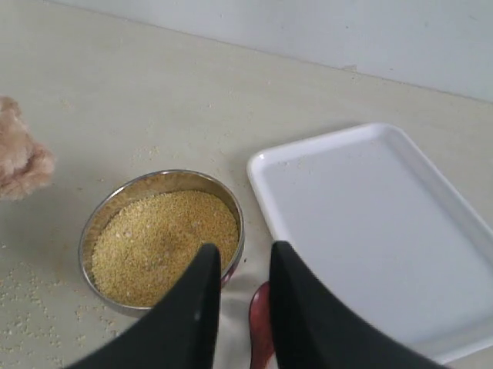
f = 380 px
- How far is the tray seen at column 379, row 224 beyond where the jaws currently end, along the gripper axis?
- 245 mm
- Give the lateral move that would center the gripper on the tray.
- 142 mm to the right
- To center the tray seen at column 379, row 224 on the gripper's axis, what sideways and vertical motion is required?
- 142 mm to the right / 120 mm down
